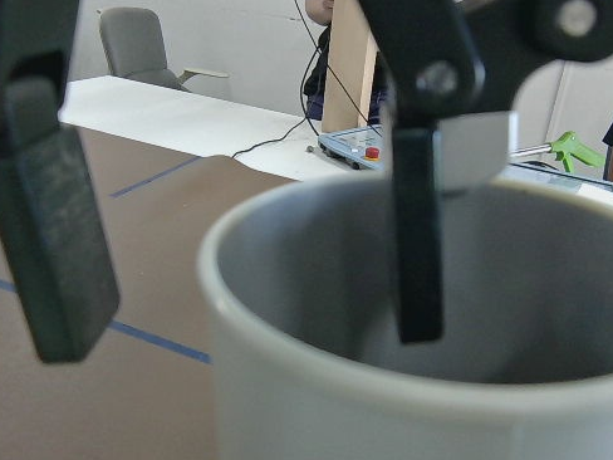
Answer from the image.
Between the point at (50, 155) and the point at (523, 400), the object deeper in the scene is the point at (50, 155).
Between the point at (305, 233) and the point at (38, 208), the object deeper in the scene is the point at (305, 233).
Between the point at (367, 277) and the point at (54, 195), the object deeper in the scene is the point at (367, 277).
